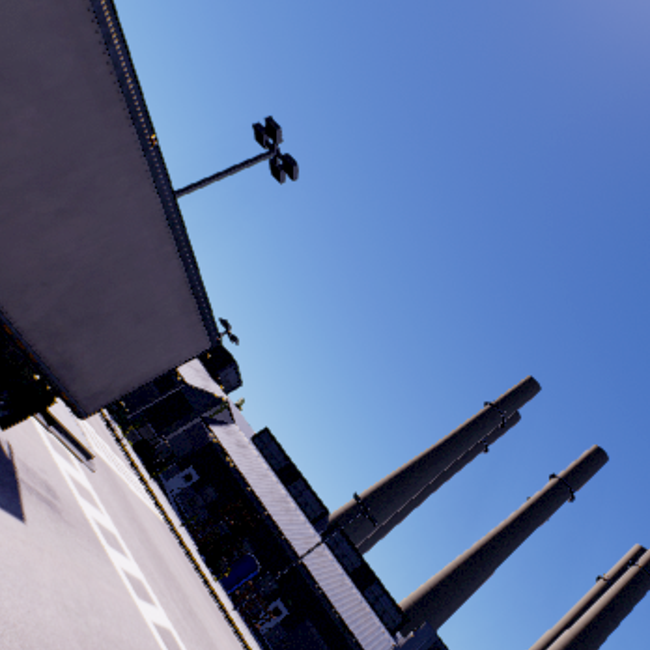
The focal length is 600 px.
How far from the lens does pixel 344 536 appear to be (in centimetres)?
5548

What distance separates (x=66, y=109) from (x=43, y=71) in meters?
0.48

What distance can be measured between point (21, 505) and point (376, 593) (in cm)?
4914

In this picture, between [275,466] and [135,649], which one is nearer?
[135,649]

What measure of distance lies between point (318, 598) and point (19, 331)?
4691 cm

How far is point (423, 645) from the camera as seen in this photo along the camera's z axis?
41329mm

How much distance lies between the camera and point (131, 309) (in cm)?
1022

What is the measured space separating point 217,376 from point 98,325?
45.0m

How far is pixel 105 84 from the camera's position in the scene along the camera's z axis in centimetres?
738

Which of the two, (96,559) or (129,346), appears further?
(96,559)

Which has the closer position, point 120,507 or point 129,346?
point 129,346

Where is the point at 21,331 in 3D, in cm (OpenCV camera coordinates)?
(-423, 12, 926)

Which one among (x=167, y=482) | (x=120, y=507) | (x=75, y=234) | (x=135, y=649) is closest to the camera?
(x=75, y=234)

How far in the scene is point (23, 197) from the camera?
781 cm

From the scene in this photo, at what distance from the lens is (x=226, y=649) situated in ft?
76.9

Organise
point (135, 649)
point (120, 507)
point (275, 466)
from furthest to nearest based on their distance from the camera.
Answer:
point (275, 466)
point (120, 507)
point (135, 649)

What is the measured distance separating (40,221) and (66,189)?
0.54 m

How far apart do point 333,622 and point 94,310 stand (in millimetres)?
46567

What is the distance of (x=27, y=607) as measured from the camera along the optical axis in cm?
723

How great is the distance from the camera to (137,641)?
1099 centimetres

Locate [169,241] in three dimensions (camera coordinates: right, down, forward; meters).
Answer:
(-2.30, -1.25, 9.65)

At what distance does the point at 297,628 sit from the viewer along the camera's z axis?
161 ft

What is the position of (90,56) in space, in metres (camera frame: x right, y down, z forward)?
(-2.48, -2.91, 7.07)
